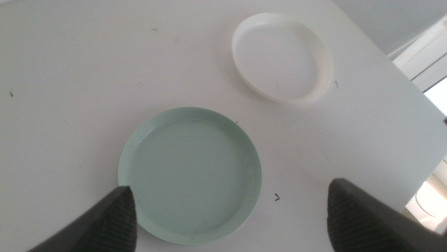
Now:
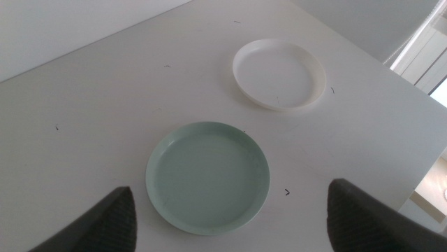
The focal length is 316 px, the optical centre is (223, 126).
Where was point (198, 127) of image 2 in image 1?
[185, 111]
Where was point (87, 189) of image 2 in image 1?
[46, 175]
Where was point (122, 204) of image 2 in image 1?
on the gripper
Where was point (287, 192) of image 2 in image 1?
[277, 198]
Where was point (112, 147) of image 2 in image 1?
[81, 124]
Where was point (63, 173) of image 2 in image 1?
[17, 151]
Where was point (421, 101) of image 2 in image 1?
[422, 106]
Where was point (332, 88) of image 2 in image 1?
[335, 81]
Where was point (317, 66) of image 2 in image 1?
[323, 55]
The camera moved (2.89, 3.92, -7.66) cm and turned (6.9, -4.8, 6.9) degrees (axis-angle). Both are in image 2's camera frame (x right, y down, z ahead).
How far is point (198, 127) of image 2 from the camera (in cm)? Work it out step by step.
In image 1: (185, 111)
Lens distortion: small
Without the rotation = (185, 111) rotated by (-6.9, 4.8, -6.9) degrees = (212, 152)
Parallax in y = 152 - 127 = 25 px
Pixels from centre = 152 - 126 = 26 px
Depth = (focal length · move down - pixels from centre · move ahead) / parallax = (316 · 3.92 - 26 · (-7.66)) / 25 = (1238.72 - (-199.16)) / 25 = 1437.88 / 25 = 57.5 cm
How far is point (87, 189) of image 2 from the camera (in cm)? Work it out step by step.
In image 1: (46, 175)
Lens distortion: small
Without the rotation = (46, 175) rotated by (-6.9, 4.8, -6.9) degrees = (84, 231)
Parallax in y = 231 - 189 = 42 px
Pixels from centre = 231 - 126 = 105 px
Depth = (focal length · move down - pixels from centre · move ahead) / parallax = (316 · 3.92 - 105 · (-7.66)) / 42 = (1238.72 - (-804.3)) / 42 = 2043.02 / 42 = 48.6 cm
